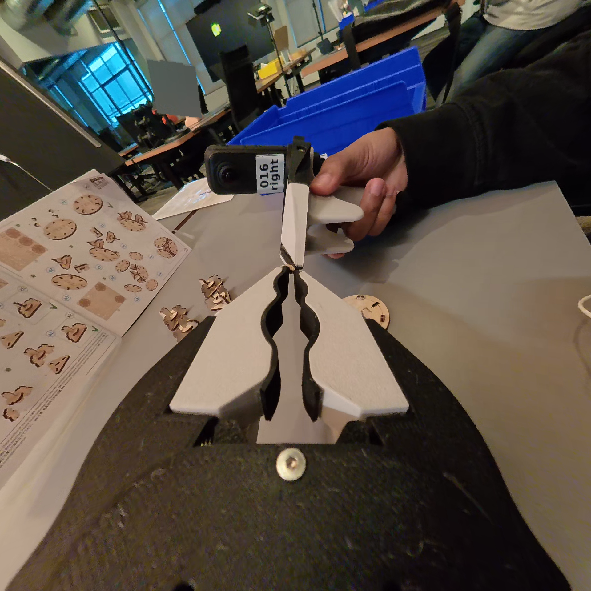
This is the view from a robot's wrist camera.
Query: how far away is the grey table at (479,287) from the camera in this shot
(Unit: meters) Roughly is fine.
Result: It's 0.19 m away.
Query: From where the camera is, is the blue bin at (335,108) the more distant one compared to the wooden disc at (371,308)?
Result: Yep
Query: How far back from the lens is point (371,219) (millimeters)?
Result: Roughly 222 mm from the viewpoint.
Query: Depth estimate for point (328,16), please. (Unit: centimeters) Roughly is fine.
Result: Depth: 481 cm.
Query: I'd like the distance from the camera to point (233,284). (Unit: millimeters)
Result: About 317 mm.
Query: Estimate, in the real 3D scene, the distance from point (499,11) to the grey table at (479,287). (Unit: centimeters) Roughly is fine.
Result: Best guess: 186 cm.
